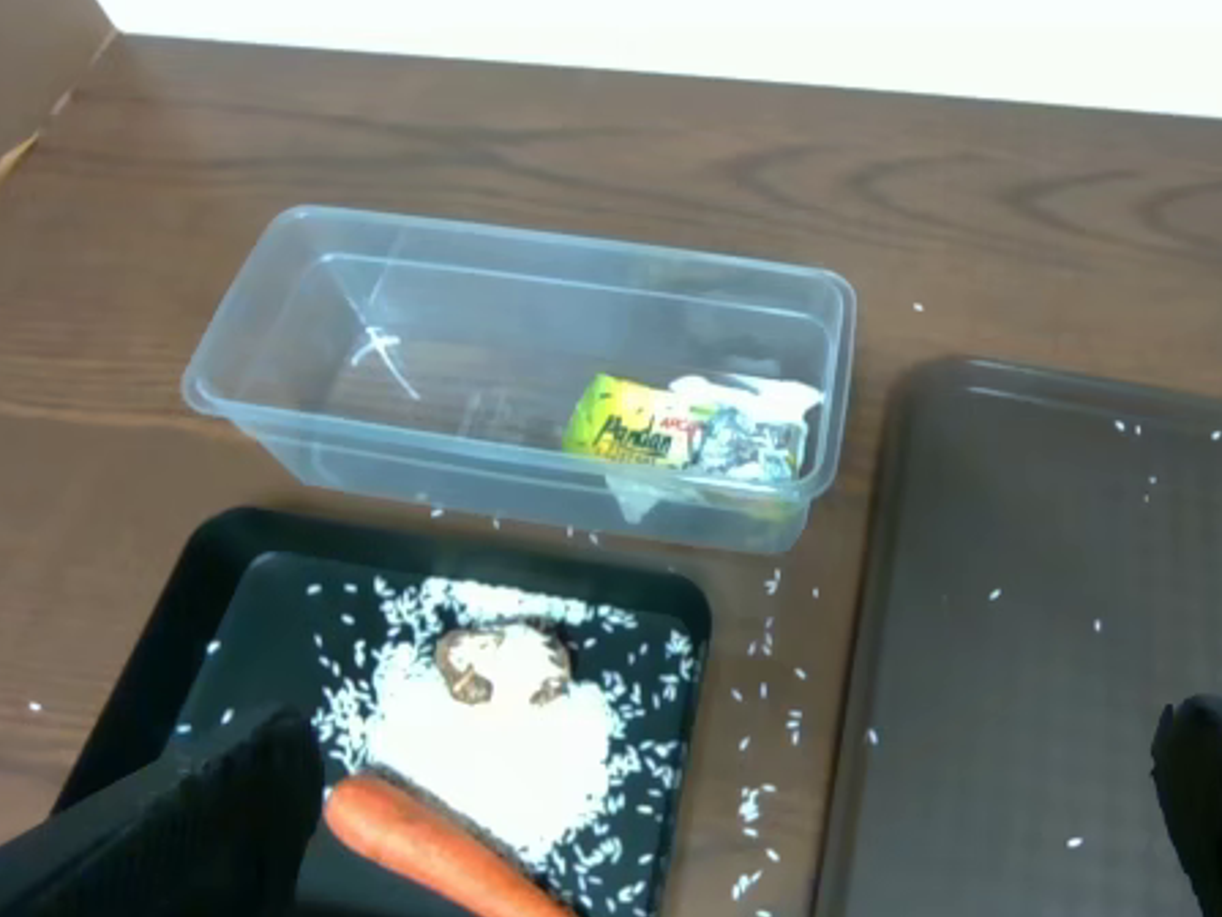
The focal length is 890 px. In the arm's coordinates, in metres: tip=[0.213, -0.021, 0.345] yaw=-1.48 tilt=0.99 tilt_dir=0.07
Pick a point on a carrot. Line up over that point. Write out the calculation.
Carrot: pixel (383, 822)
Where the gripper would land: (716, 902)
Error right in the image: about -0.150 m
Error up in the image: about 0.031 m
Image right, in the arm's axes = (cos(yaw), sin(yaw)) = (cos(-1.48), sin(-1.48)) = (0.091, -0.996)
Image up, in the arm's axes = (-sin(yaw), cos(yaw)) = (0.996, 0.091)
Move = error right * image right + error up * image up = -0.150 * (0.091, -0.996) + 0.031 * (0.996, 0.091) = (0.017, 0.152) m
Goal = tip + move = (0.213, -0.021) + (0.017, 0.152) = (0.230, 0.131) m
Length of the move = sqrt(0.017^2 + 0.152^2) = 0.153 m
Lined up to begin with (within 0.02 m)? 0.153 >= 0.02, so no
